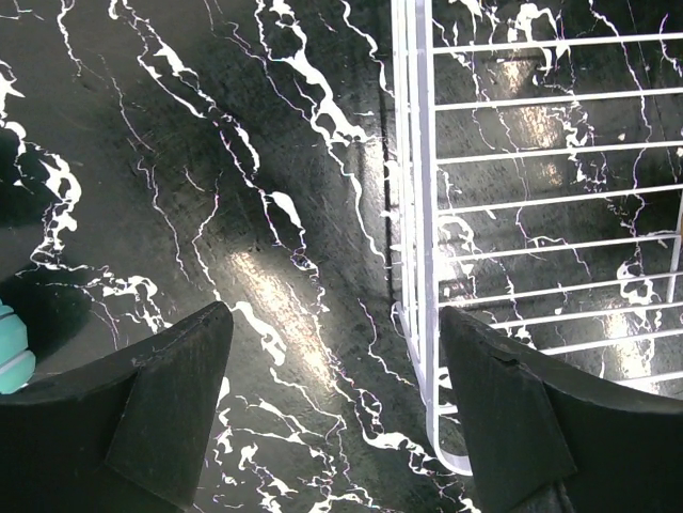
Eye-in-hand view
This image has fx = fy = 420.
What is the true 3D distance from the spot at (609, 72) to the spot at (410, 452)? [meters]

The spot at (609, 72) and the spot at (410, 452) are 0.297 m apart.

quick q: the spot at (410, 452) under 0.6 m from the cam? (yes/no)

Yes.

depth from camera for the spot at (609, 72)
[meters]

The spot at (609, 72) sits 0.262 m from the camera.

Check whether the spot at (108, 227) lies at a greater depth than the spot at (145, 375). (yes/no)

Yes.

How far back from the lens is the spot at (553, 231)? [meters]

From the lens, the spot at (553, 231) is about 0.286 m away.

